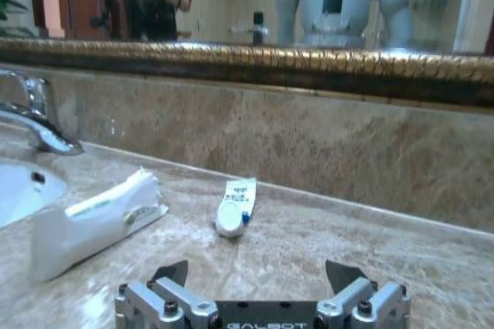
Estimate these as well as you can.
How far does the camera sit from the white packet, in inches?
11.7 in

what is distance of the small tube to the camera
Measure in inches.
13.8 in

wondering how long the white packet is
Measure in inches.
6.0 in

